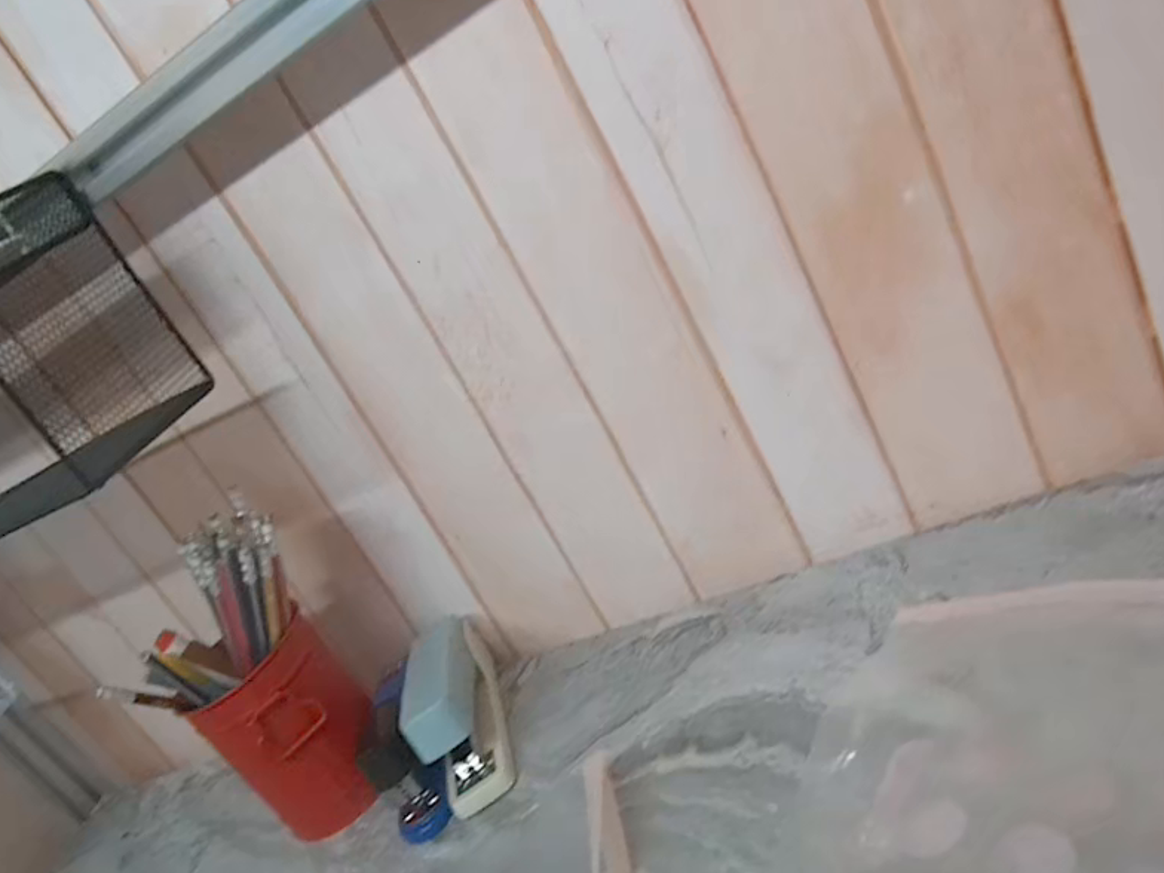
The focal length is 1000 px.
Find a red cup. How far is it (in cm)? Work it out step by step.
Location: (284, 720)
Edge pixels: (250, 673), (371, 806)
Size in pixels = sqrt((371 - 250)**2 + (806 - 673)**2) = 180 px
Actual size ~ 11.4 cm
Distance = focal length * actual size / size in pixels = 1000 * 11.4 / 180 = 63.3 cm
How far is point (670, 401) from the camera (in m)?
0.56
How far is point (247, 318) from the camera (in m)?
0.62
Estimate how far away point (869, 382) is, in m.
0.52
